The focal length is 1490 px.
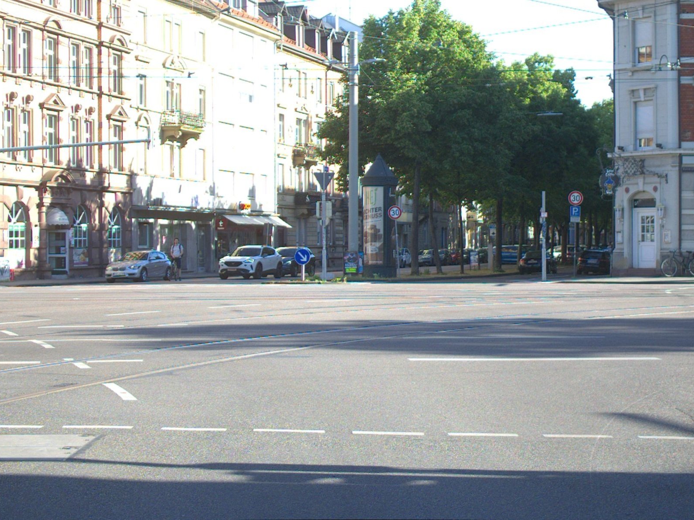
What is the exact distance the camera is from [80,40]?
231 feet

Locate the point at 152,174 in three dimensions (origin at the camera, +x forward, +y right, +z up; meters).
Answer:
(77.41, -10.12, 4.43)

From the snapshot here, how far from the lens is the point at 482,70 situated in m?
70.0

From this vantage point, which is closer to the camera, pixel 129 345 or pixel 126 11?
pixel 129 345

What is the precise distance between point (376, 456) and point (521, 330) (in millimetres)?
12164

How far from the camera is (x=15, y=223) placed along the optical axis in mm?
64089

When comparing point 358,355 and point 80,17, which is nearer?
point 358,355

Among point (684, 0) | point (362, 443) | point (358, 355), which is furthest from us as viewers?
point (684, 0)

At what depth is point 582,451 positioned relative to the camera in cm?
1034

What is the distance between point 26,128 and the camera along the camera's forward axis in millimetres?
65800

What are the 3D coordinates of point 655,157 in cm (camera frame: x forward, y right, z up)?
(5860, 1219, 404)

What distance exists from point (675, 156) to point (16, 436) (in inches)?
1968

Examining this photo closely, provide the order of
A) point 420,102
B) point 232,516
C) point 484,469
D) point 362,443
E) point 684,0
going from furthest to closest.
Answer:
1. point 420,102
2. point 684,0
3. point 362,443
4. point 484,469
5. point 232,516

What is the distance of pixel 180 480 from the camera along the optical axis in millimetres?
8784

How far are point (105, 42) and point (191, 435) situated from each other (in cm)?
6399

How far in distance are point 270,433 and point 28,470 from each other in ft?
7.61

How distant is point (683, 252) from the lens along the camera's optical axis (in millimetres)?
57431

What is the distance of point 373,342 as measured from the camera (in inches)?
764

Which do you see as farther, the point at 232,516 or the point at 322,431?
the point at 322,431

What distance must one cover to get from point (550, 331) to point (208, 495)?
13.9 m

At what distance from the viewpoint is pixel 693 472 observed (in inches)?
373

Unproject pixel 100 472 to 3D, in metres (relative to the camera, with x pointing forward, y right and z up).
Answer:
(8.95, -1.48, -1.27)

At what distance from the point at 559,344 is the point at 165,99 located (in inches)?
2440
